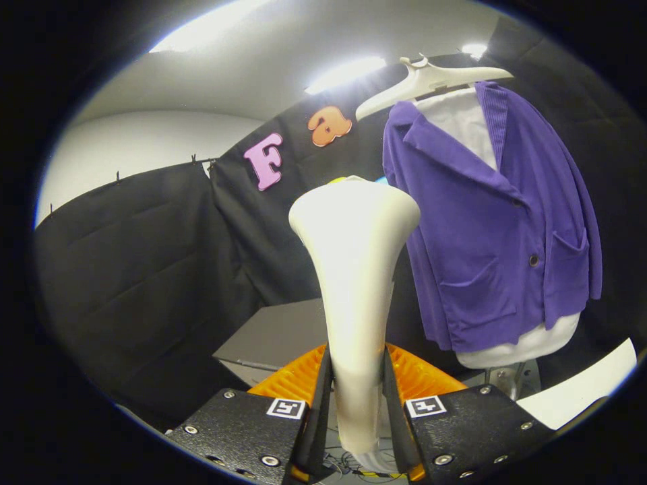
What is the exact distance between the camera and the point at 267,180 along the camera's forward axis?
107.8 centimetres

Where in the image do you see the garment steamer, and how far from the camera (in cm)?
(353,269), 12.3 cm

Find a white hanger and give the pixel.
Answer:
(428,81)

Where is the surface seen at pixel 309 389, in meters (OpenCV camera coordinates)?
(-0.010, 0.077, 0.080)

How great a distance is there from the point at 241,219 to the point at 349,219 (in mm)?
1125

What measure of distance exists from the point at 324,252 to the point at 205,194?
4.272 ft

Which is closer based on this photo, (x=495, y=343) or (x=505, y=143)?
(x=505, y=143)

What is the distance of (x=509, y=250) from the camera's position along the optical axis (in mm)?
275

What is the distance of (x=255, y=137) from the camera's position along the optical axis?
1.070m

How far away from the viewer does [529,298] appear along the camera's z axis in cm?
24.9

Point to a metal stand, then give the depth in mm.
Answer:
(509, 380), 433 mm

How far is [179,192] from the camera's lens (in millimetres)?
1040

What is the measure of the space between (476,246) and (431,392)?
1.084 ft

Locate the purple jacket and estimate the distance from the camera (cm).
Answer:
(496, 229), 28.2 cm

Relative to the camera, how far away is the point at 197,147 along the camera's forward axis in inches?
63.88

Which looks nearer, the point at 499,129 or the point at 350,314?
the point at 350,314

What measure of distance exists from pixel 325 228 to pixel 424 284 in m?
0.345

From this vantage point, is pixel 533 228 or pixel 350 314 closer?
pixel 350 314

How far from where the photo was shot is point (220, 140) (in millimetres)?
1882

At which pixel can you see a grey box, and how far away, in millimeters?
[273,337], 494 millimeters

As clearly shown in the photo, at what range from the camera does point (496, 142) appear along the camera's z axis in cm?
23.7

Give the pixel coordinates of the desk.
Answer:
(580, 394)

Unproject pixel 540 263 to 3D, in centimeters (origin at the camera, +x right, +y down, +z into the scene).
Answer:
(36.6, 3.7, 23.6)
